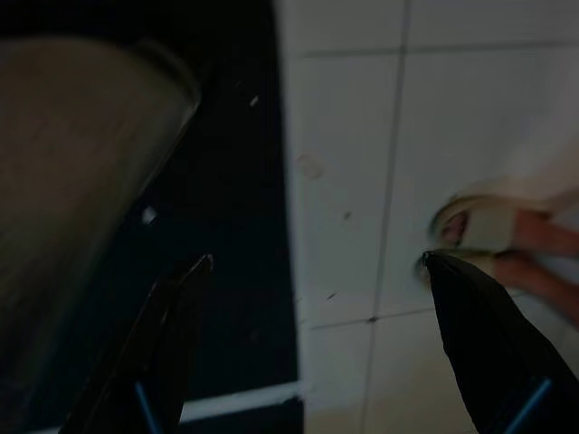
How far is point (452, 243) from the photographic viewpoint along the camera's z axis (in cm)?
75.7

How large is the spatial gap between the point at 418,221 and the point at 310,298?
28.4 cm

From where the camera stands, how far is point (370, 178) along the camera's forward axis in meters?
0.689

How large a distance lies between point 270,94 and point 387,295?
0.523 metres

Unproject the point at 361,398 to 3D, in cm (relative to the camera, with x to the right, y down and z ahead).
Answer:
(19.5, 50.1, 97.5)

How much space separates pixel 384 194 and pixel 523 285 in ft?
1.253

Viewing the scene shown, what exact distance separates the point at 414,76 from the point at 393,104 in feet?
0.187

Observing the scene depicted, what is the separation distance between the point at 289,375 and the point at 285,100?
0.652 meters

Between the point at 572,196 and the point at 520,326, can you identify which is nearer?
the point at 520,326

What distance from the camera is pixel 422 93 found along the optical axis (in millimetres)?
633

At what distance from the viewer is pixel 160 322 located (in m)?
0.074

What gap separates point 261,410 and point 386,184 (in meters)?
0.651

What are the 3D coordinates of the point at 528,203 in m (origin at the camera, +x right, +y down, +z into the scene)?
(0.515, -0.020, 0.773)

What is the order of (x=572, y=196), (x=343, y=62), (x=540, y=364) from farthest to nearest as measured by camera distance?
(x=572, y=196) → (x=343, y=62) → (x=540, y=364)

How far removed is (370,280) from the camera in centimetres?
80.4

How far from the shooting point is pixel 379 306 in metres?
0.843

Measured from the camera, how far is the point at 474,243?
0.750m

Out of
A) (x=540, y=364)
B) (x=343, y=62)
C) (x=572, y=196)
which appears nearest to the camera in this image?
(x=540, y=364)

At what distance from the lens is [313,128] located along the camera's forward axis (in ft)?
2.039

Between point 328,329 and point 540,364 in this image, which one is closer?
point 540,364

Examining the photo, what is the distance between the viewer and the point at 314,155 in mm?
646

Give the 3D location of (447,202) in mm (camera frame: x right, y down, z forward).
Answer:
(326, -23, 745)
